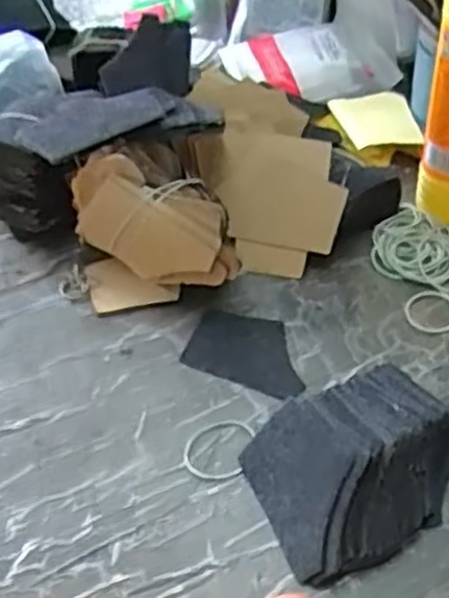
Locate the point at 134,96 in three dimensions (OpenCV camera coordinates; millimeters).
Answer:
(-68, -159, 621)

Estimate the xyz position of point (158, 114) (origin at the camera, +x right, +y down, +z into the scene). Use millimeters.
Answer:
(-48, -139, 593)

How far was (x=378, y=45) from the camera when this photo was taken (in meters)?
0.783

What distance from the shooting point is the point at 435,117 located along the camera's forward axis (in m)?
0.583

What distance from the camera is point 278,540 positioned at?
45.7 cm

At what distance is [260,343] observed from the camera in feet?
1.841

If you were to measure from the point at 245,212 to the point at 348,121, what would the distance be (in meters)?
0.196

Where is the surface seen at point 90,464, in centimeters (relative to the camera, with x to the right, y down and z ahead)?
(-8.2, 10.3, 50.5)

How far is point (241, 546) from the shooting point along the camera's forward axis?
0.457 m

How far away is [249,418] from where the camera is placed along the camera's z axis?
1.703 feet

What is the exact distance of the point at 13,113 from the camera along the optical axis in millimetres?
653

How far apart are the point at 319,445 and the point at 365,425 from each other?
0.031 meters

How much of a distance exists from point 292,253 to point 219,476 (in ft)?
0.640

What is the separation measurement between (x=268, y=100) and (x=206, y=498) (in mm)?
310

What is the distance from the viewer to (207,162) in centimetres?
61.2

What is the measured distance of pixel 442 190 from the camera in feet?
2.080

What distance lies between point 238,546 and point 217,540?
13 millimetres

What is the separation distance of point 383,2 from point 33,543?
0.569 metres
